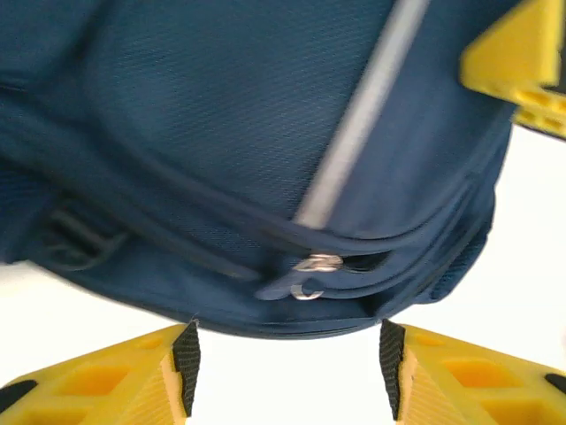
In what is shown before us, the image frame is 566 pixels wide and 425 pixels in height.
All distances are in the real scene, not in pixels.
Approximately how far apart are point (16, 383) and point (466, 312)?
1.091 ft

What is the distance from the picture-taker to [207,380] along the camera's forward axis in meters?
0.207

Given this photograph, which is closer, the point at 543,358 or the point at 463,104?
the point at 463,104

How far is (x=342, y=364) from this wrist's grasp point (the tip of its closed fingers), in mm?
177

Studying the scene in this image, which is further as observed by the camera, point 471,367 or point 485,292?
point 485,292

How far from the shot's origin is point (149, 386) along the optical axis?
65 mm

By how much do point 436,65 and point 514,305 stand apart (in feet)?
0.991

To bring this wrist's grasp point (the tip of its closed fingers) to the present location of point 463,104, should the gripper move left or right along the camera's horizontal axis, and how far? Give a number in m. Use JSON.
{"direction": "right", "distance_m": 0.075}

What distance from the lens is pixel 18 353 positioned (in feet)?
0.561

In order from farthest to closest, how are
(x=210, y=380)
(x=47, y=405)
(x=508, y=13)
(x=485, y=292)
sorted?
(x=485, y=292)
(x=210, y=380)
(x=508, y=13)
(x=47, y=405)

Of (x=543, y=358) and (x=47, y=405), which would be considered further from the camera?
(x=543, y=358)

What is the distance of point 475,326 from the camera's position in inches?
12.32

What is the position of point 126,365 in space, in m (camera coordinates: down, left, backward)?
(0.032, 0.032, -0.071)

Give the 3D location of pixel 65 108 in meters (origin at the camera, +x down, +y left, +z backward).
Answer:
(-0.034, 0.073, -0.115)

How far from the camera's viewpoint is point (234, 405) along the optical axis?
0.211 meters

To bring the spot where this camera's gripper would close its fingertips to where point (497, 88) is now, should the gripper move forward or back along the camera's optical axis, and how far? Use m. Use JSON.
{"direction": "forward", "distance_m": 0.038}

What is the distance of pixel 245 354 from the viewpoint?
0.720ft

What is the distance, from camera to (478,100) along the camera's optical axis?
0.148 m

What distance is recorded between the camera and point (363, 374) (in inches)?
10.00

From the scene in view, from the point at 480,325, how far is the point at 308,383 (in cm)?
18.4

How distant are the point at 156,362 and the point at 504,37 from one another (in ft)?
0.515

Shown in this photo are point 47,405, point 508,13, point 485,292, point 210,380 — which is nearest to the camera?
point 47,405

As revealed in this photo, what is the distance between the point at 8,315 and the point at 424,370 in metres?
0.196

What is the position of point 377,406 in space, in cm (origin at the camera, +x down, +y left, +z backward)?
(14.4, -6.9, -25.5)

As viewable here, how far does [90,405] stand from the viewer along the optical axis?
59 mm

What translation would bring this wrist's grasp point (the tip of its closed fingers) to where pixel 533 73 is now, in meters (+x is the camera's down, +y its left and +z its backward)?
(-0.082, -0.084, -0.024)

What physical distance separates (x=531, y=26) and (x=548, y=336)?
1.179 feet
